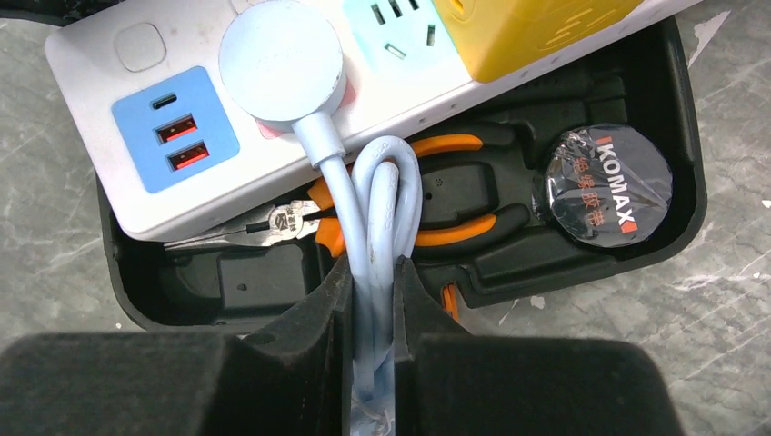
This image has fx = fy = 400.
[request] Give your best guess for how wide the light blue socket block at (x=140, y=118) is. Use cm.
[reply] 3 cm
[request] How far away from the viewer does the light blue socket block at (x=140, y=118) sit (cm)?
[reply] 13 cm
